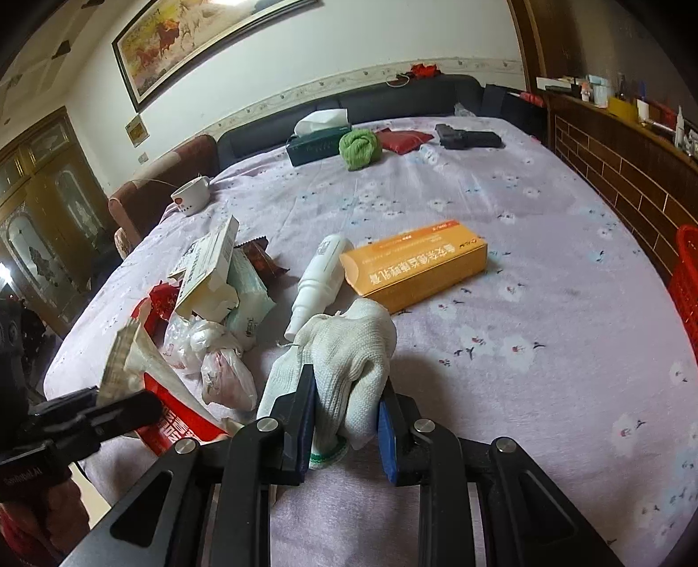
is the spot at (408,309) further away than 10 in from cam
Nope.

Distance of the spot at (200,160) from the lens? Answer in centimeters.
164.5 cm.

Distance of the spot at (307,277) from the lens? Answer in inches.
7.8 in.

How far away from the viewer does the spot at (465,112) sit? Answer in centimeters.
108.1 cm.

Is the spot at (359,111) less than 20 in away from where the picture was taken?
Nope.

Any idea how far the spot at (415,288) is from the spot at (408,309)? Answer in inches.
0.6 in.

